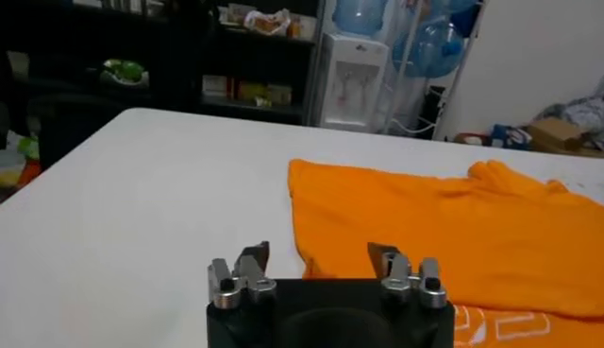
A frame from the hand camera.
spatial distance the spot at pixel (166,292) to the spot at pixel (377,47) (cm):
156.4
the spot at pixel (377,47)/the spot at pixel (166,292) farther from lens:
spot at pixel (377,47)
lens-to-spot at pixel (174,203) distance (cm):
35.4
lens-to-spot at pixel (87,246) distance (cm):
28.2
more distant: the spot at pixel (536,271) or the spot at pixel (534,232):
spot at pixel (534,232)
